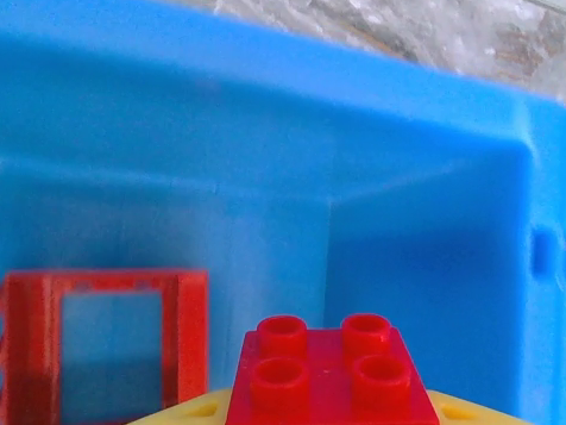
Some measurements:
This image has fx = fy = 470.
### Say which is more distant from the camera: the small red four-stud brick @ (331, 391) or the spot at pixel (75, 366). Return JSON.
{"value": "spot at pixel (75, 366)"}

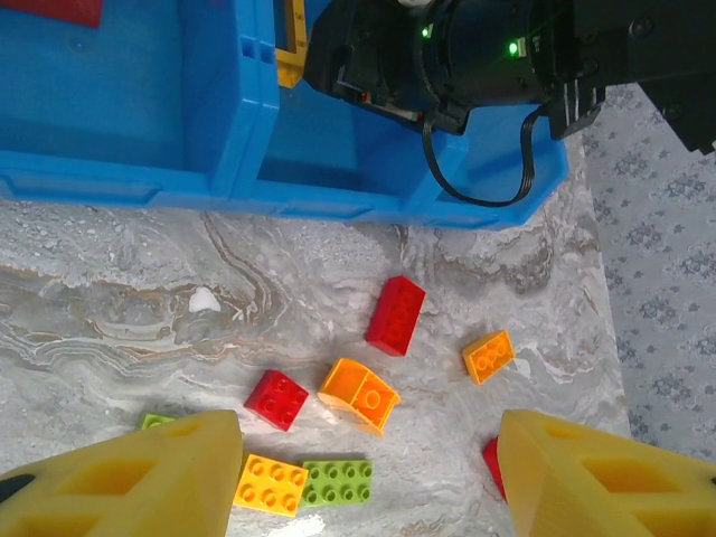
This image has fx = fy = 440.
### Say which is more distant from the camera: the spot at pixel (126, 427) or the loose bricks @ (395, 314). Return JSON.
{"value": "loose bricks @ (395, 314)"}

